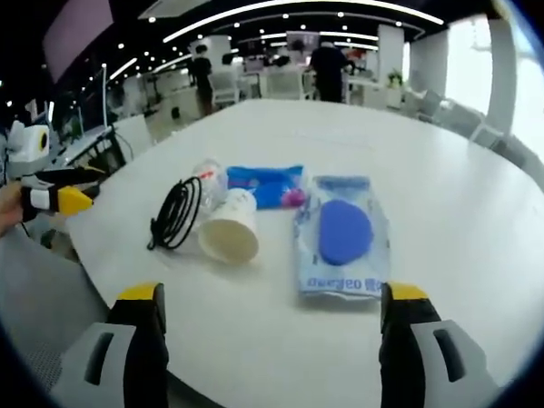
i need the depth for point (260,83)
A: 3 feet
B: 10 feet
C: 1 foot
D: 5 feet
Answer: B
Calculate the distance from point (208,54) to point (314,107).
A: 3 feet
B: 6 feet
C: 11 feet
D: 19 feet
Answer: C
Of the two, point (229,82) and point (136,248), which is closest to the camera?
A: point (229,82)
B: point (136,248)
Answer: B
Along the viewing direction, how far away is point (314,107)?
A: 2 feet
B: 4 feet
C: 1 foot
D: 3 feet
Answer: D
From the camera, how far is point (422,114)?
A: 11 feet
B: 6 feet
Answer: B
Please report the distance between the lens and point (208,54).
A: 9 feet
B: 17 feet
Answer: A
